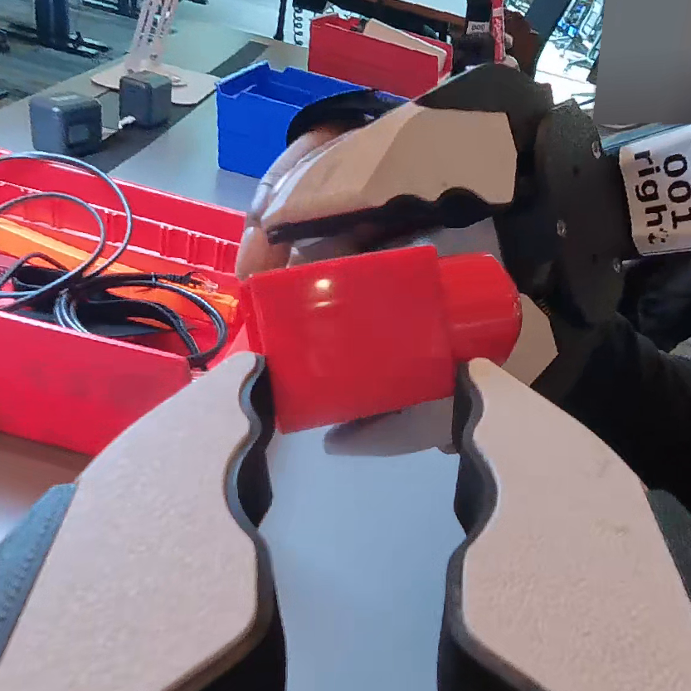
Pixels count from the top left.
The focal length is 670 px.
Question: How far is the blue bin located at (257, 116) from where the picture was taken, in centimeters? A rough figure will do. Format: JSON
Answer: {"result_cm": 85}

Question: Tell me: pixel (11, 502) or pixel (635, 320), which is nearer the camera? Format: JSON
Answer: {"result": "pixel (11, 502)"}

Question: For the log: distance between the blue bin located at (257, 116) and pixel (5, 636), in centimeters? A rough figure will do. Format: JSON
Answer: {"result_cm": 84}

